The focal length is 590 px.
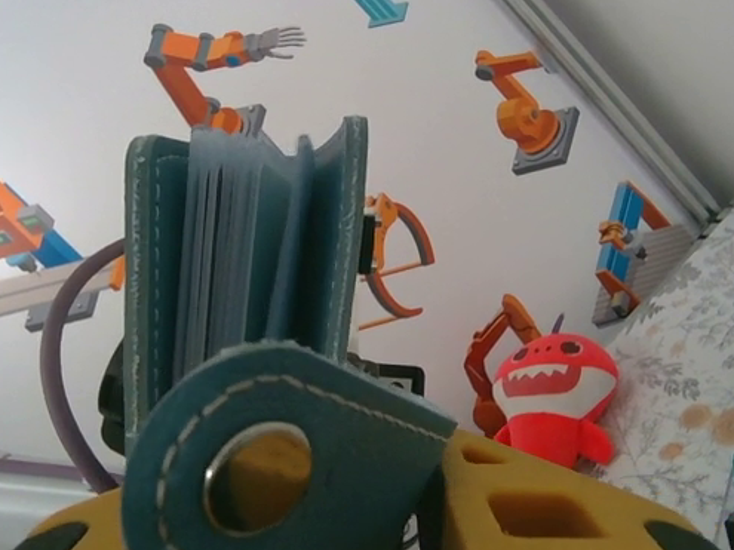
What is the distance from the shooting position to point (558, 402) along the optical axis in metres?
0.590

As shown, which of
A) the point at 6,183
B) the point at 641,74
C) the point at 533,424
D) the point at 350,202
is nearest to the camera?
the point at 350,202

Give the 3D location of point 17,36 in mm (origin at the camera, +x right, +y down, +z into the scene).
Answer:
(-417, -285, 672)

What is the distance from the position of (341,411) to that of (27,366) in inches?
29.40

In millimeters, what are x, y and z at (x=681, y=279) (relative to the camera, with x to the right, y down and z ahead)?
(377, 5, 702)

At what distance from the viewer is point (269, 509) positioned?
0.202 ft

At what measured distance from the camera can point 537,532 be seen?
0.074 meters

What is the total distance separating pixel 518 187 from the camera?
780 millimetres

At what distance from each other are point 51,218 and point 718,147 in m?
0.854

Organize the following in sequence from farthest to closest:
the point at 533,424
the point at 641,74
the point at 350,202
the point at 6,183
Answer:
the point at 641,74
the point at 6,183
the point at 533,424
the point at 350,202

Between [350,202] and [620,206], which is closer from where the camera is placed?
[350,202]

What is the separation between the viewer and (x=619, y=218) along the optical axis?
80.6cm

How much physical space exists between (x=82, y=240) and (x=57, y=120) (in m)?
0.147

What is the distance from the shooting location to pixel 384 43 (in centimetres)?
74.1

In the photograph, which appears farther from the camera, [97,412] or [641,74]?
[641,74]

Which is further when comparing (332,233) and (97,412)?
(97,412)

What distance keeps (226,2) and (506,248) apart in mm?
478

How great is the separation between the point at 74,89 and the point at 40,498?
528 millimetres

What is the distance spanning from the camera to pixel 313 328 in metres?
0.077

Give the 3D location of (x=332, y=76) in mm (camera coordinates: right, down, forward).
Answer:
(-43, -254, 732)

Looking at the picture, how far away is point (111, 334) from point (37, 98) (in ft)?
0.968

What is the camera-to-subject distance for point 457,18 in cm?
75.3

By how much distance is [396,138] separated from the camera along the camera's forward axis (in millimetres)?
749
